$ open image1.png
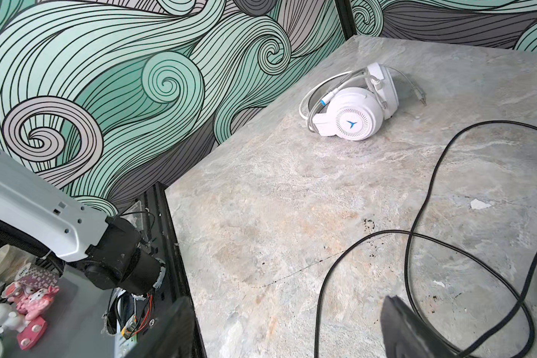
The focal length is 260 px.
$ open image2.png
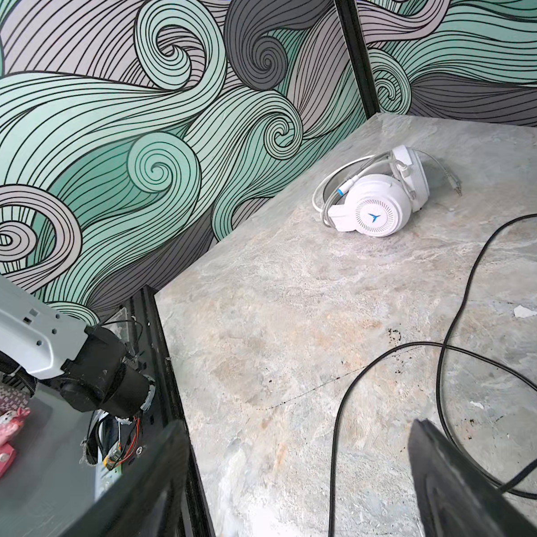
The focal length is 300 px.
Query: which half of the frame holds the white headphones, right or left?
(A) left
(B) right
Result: (B)
